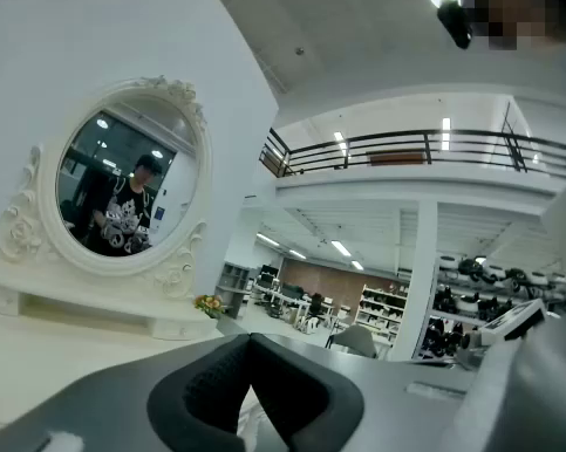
depth at the point at 249,200: 153.8 in
depth at the point at 319,101: 141.7 in
depth at the point at 238,179: 30.2 in
depth at the point at 174,251: 19.9 in
depth at the point at 402,333: 60.1 in
